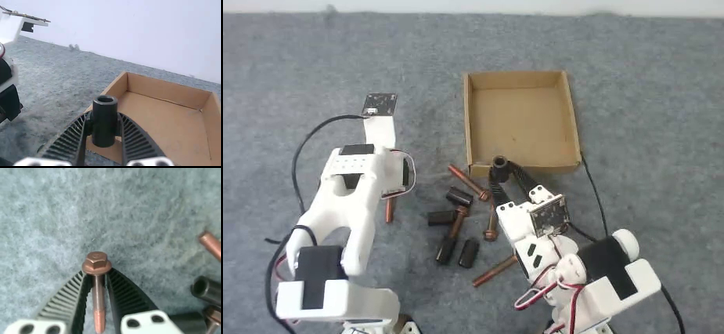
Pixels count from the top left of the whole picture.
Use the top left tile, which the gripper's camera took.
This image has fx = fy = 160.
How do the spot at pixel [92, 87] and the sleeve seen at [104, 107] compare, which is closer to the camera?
the sleeve seen at [104, 107]

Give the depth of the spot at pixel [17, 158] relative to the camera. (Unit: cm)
18cm

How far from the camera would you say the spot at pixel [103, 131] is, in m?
0.12m

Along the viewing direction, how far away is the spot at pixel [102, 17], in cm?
45cm

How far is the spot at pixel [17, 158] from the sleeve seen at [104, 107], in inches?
6in

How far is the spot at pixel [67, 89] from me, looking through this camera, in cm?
33cm

